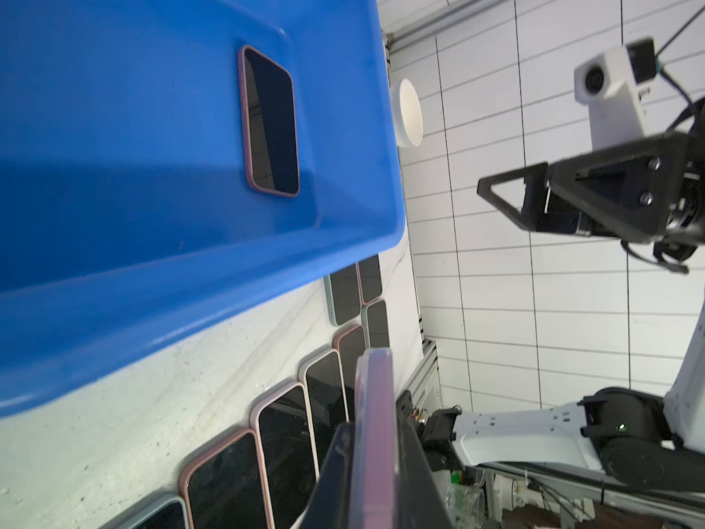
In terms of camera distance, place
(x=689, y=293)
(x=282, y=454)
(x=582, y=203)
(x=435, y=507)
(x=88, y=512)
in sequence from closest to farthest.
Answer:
(x=435, y=507) < (x=582, y=203) < (x=88, y=512) < (x=282, y=454) < (x=689, y=293)

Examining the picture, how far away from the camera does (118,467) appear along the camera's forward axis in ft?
0.776

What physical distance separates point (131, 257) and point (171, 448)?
0.520 feet

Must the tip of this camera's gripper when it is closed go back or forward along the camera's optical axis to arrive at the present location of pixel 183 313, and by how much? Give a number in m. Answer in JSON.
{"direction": "forward", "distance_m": 0.063}

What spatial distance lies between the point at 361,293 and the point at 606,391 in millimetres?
369

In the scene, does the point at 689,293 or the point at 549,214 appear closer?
the point at 549,214

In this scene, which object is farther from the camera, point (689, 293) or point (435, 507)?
point (689, 293)

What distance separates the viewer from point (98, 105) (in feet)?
0.764

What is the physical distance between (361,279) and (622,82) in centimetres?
39.5

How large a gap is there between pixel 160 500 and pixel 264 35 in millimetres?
458

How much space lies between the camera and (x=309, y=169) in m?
0.416

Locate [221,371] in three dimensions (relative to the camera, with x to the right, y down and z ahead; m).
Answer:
(-0.133, 0.102, 0.310)

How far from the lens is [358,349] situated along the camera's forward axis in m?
0.507

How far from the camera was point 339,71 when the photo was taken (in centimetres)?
37.4

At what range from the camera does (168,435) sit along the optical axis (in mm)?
266

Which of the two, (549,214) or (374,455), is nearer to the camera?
(374,455)

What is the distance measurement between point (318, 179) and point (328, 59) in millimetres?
139

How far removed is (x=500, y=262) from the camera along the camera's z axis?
0.673m

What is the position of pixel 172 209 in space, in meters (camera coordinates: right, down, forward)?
(-0.159, -0.046, 0.272)

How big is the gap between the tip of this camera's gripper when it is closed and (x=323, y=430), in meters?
0.376

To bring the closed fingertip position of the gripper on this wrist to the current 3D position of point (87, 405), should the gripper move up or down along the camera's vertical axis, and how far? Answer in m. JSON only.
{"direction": "down", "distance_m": 0.045}

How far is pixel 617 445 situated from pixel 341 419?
0.348 metres

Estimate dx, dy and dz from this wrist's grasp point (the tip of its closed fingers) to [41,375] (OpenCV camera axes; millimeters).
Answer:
(-120, -12, 20)

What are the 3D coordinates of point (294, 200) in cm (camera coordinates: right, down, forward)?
(-7.5, -7.9, 39.2)

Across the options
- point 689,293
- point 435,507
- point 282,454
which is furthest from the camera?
point 689,293

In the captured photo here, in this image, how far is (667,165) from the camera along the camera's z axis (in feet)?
0.548

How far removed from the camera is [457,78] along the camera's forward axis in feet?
2.141
